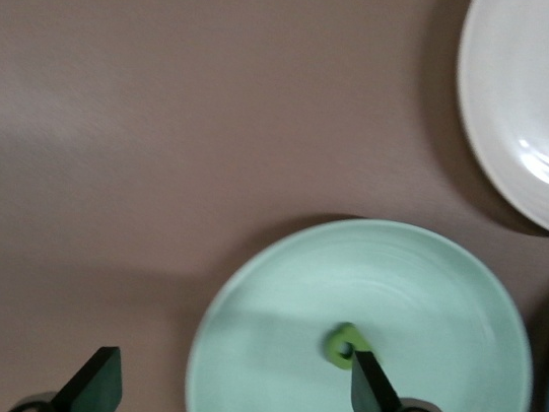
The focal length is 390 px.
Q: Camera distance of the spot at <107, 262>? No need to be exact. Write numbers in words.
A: twenty-three centimetres
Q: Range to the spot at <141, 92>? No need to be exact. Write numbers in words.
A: twenty-three centimetres
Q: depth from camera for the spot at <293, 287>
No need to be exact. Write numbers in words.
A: twenty-three centimetres
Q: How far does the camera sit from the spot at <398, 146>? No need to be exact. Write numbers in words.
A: twenty-four centimetres
